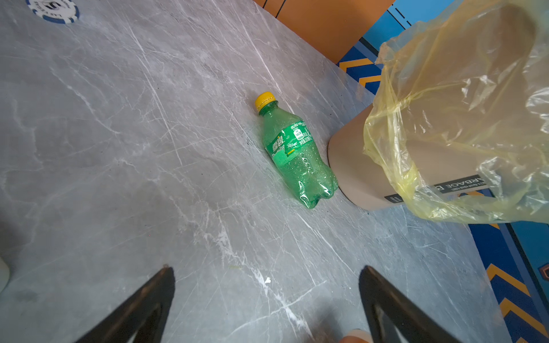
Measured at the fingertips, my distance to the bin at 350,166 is 26.2cm.
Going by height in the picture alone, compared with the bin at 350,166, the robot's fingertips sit lower.
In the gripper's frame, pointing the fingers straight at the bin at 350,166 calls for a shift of 13.8cm right and 5.0cm down.
